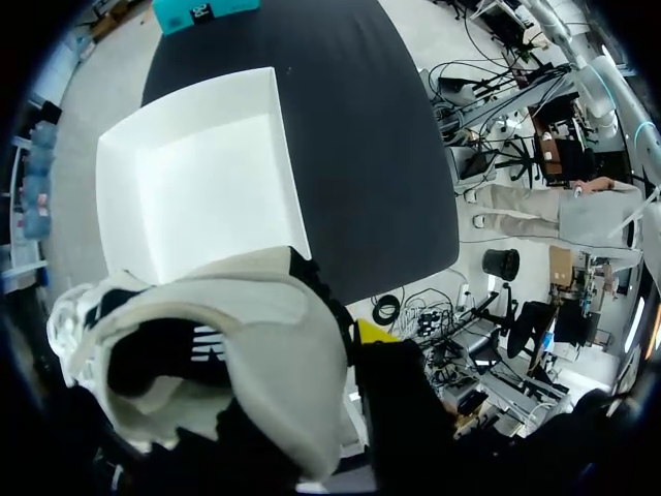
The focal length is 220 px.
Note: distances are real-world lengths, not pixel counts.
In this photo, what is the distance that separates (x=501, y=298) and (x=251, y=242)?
2.290 metres

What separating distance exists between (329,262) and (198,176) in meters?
0.299

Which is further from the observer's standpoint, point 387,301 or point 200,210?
point 387,301

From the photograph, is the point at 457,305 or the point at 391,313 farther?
the point at 457,305

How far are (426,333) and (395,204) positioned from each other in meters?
1.310

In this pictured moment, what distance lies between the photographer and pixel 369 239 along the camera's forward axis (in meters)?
0.427

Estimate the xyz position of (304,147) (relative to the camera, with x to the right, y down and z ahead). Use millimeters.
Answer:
(-58, -180, 378)

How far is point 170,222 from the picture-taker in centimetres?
32.0

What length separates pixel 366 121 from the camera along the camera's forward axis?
1.328 ft

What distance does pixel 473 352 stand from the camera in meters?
1.179

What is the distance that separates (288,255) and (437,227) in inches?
17.27

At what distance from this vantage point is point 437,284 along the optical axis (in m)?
1.418

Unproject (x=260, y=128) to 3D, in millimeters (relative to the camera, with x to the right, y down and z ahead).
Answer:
(-138, -214, 349)

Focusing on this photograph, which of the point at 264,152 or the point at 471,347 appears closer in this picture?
the point at 264,152

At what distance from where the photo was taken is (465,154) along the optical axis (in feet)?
3.305

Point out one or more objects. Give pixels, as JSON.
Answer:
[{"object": "black-and-white shoe", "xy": [228, 352]}]

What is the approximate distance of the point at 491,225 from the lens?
139.5 cm

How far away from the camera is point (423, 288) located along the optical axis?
138.8cm
